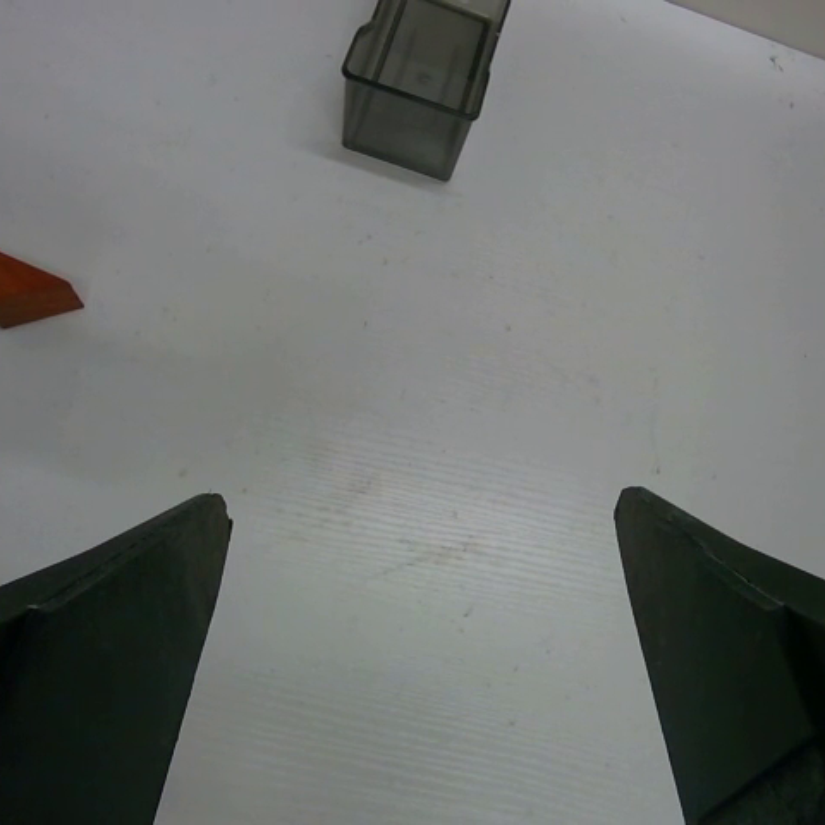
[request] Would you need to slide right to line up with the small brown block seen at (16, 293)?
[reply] no
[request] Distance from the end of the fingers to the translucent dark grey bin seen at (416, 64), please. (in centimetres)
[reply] approx. 38.6 cm
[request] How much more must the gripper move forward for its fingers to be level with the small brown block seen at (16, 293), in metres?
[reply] approx. 0.180 m
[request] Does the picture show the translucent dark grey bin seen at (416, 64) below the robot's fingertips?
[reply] no
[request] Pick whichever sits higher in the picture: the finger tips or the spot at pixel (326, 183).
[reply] the spot at pixel (326, 183)
